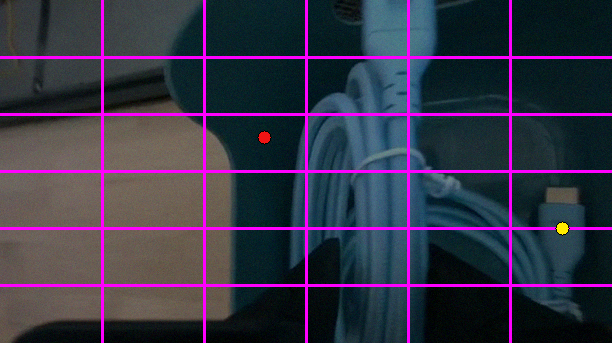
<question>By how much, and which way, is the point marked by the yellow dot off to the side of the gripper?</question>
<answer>Roughly 9.8 cm to the right.</answer>
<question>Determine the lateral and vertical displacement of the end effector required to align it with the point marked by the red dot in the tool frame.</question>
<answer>4.8 cm to the left and 2.1 cm up, then it's aligned.</answer>
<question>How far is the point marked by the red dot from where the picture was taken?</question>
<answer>The depth is 17.0 cm.</answer>
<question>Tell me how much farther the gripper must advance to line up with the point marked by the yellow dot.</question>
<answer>5.2 cm.</answer>
